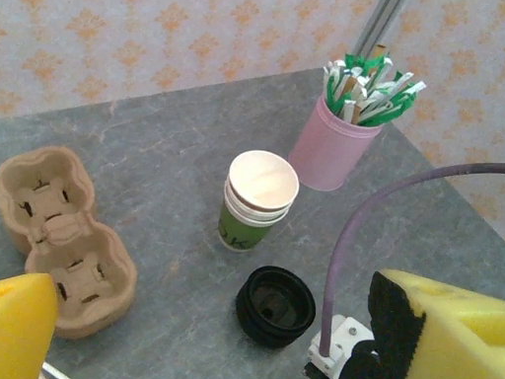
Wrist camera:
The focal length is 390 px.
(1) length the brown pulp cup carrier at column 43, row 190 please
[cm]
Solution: 22.2 cm or so.
